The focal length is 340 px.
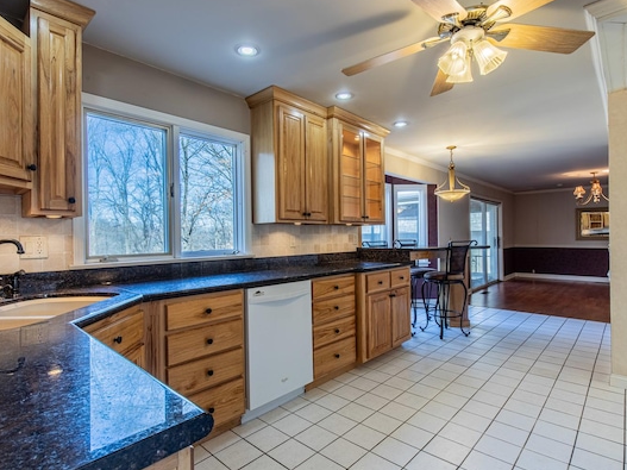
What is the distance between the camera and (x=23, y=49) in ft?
5.22

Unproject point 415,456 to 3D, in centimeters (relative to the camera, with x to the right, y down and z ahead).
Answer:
(55, 119, 188)

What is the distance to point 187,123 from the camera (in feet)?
8.50

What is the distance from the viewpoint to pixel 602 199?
28.4ft

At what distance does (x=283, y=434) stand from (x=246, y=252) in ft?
4.74

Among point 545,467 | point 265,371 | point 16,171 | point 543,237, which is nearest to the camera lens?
point 16,171

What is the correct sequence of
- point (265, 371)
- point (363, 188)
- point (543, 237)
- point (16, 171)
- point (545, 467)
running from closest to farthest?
point (16, 171)
point (545, 467)
point (265, 371)
point (363, 188)
point (543, 237)

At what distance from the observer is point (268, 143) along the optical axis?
2.92 metres

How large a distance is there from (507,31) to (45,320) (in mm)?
2412

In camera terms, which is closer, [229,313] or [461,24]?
[461,24]

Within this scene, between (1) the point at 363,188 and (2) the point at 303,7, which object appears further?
(1) the point at 363,188

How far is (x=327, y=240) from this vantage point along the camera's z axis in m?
3.78

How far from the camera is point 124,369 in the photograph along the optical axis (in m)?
0.74

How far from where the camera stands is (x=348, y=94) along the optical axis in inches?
119

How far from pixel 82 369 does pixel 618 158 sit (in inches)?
140

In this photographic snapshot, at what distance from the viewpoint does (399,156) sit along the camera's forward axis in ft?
16.7

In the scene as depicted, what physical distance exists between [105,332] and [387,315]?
251 centimetres

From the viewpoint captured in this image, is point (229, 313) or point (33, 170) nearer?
point (33, 170)

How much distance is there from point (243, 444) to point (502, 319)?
431 cm

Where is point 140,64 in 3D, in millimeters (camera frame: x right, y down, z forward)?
(-1204, -1185, 2351)

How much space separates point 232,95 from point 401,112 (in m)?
1.65

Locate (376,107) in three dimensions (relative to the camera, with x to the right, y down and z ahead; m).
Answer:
(0.60, -1.21, 3.33)

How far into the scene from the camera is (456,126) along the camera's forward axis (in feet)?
13.0
